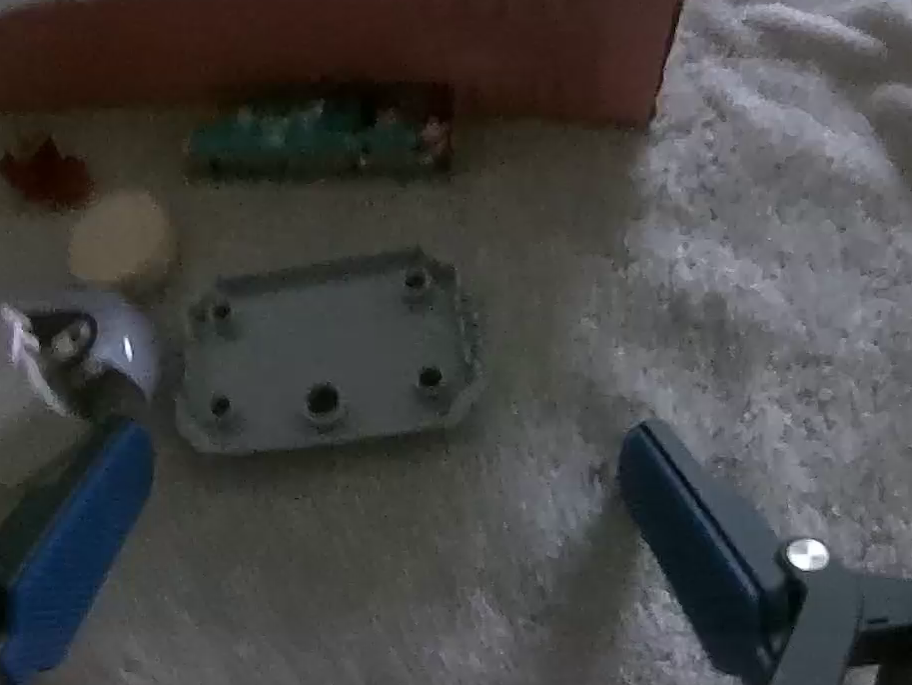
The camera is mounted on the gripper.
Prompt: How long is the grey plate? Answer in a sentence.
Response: The estimate for the length of the grey plate is 7.0 cm.

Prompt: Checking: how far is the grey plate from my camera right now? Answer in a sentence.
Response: From the viewpoint of this photo, the grey plate is 13.6 cm away.

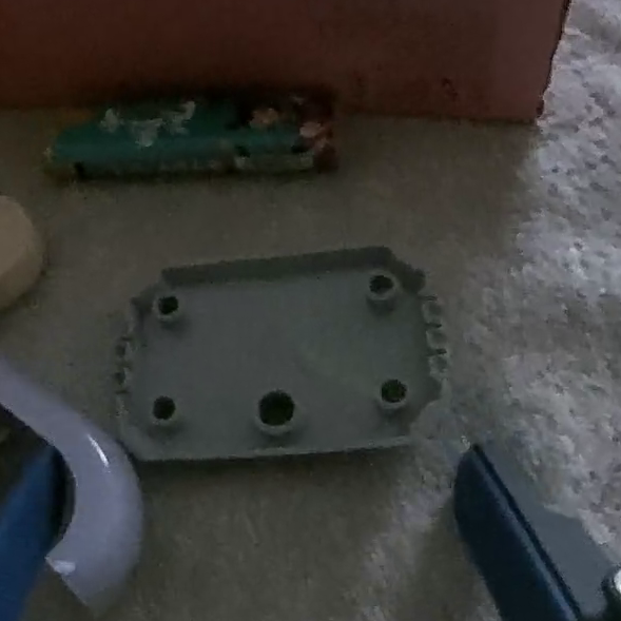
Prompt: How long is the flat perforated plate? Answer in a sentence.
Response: The estimate for the length of the flat perforated plate is 6.9 cm.

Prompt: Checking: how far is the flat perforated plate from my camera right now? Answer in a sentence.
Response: From the viewpoint of this photo, the flat perforated plate is 13.2 cm away.

